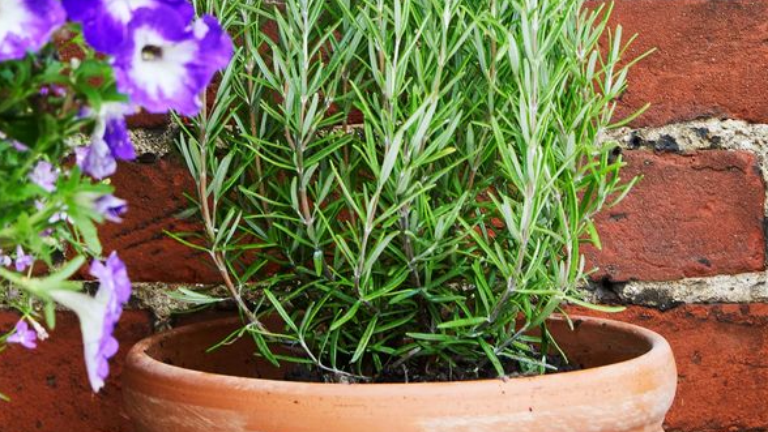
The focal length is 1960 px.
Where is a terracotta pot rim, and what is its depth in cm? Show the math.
Location: (392, 389)
Edges: (131, 375), (668, 359)
Size in the image = √((668 - 131)² + (375 - 359)²) = 537 px
True size ≈ 21.9 cm
Distance = focal length × true size / size in the image = 1960 × 21.9 / 537 = 79.9 cm
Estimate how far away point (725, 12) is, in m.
0.980
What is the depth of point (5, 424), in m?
0.966
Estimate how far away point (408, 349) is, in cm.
83.2
